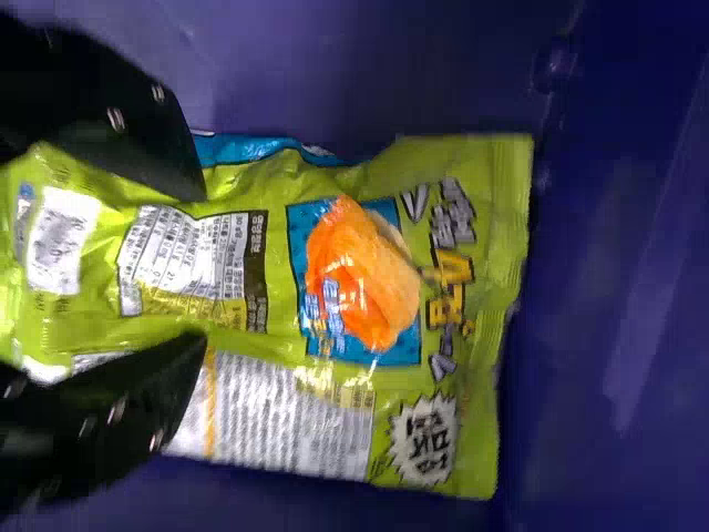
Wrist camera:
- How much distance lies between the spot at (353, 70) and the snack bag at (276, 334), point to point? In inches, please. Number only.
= 4.4
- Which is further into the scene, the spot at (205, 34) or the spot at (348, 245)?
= spot at (205, 34)
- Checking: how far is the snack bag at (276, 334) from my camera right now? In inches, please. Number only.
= 6.1
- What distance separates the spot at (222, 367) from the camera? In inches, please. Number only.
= 6.3
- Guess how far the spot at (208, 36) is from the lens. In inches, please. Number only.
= 7.2
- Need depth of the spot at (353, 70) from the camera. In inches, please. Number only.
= 7.1
